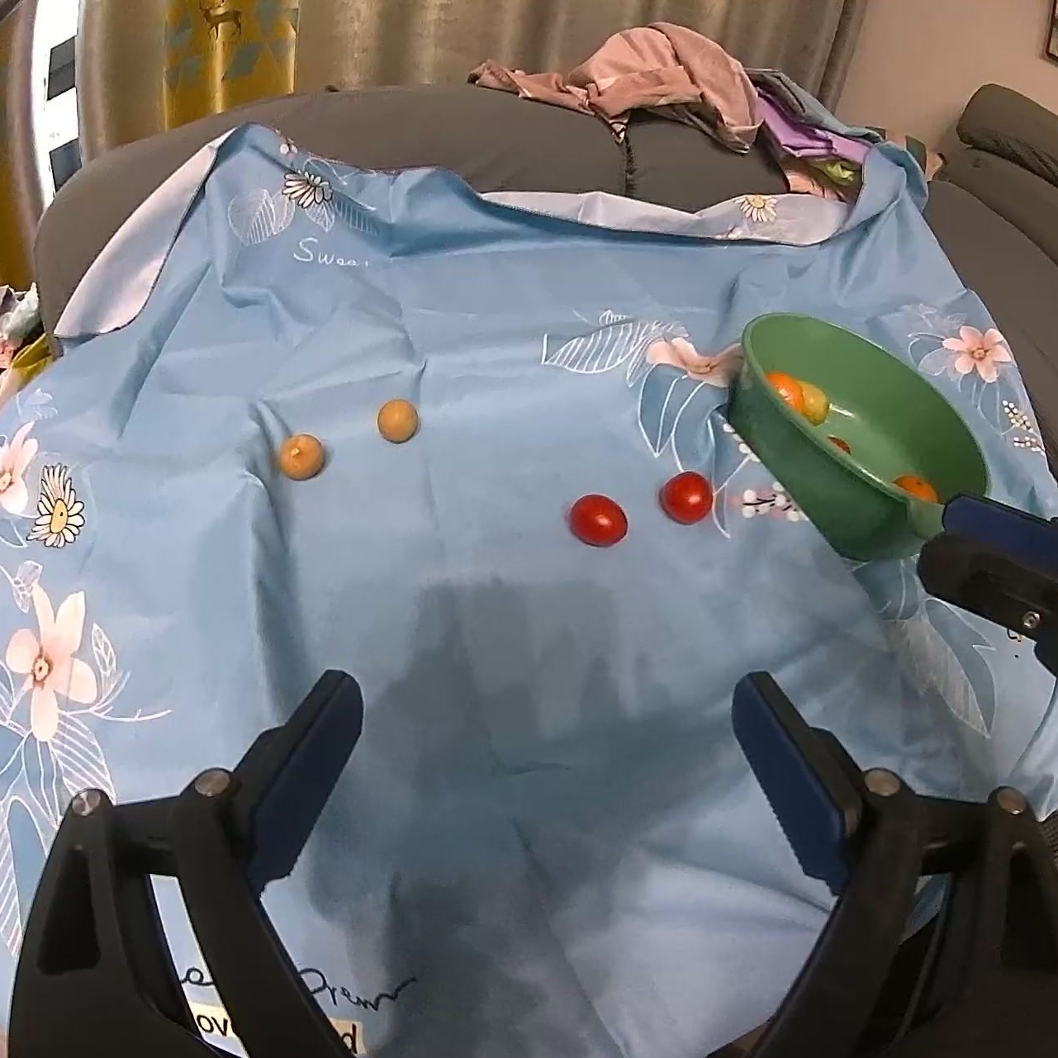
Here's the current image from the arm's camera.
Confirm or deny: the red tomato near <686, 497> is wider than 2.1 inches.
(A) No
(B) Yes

A

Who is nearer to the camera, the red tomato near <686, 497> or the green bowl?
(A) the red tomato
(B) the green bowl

A

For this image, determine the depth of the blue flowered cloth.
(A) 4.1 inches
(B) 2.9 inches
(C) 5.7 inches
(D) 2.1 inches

C

